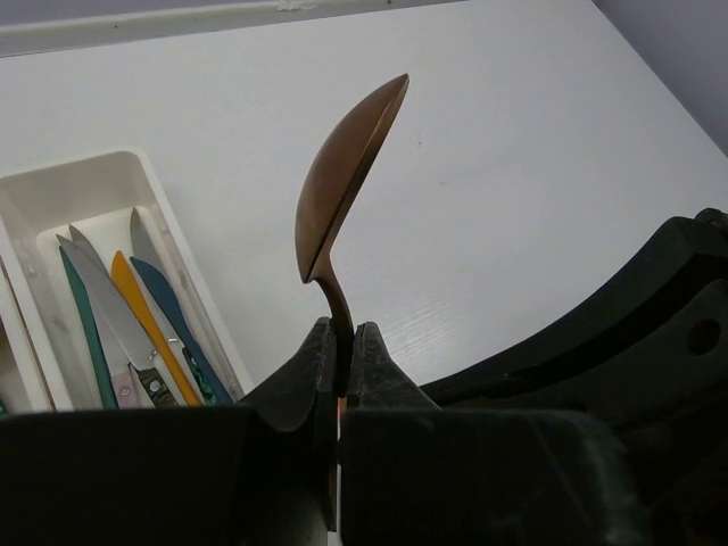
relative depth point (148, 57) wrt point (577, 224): -6.6 cm
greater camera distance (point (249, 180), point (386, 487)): point (249, 180)
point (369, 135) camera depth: 10.6 cm
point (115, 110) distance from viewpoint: 38.2 cm
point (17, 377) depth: 27.9 cm
